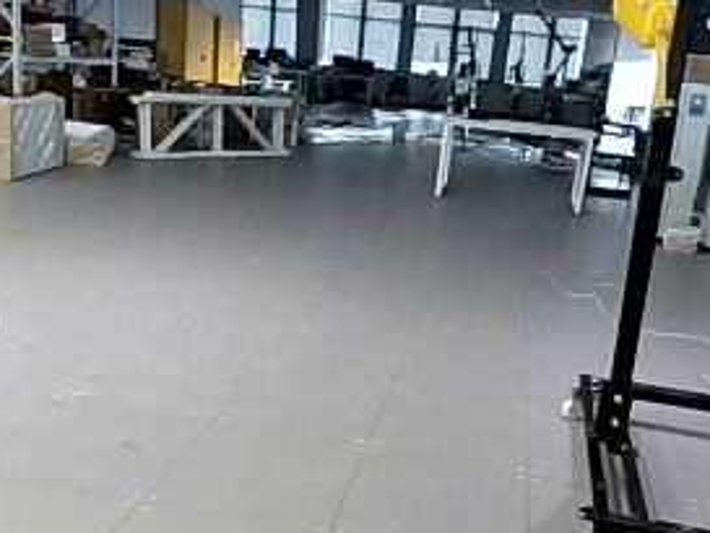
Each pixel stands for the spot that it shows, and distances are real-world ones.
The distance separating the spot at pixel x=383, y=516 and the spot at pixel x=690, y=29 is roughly 4.4 ft.
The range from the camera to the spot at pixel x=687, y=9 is 5.8 ft.
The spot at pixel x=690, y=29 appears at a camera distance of 5.8 ft.
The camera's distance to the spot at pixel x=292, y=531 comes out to 6.0 ft.
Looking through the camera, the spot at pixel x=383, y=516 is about 6.3 ft away.
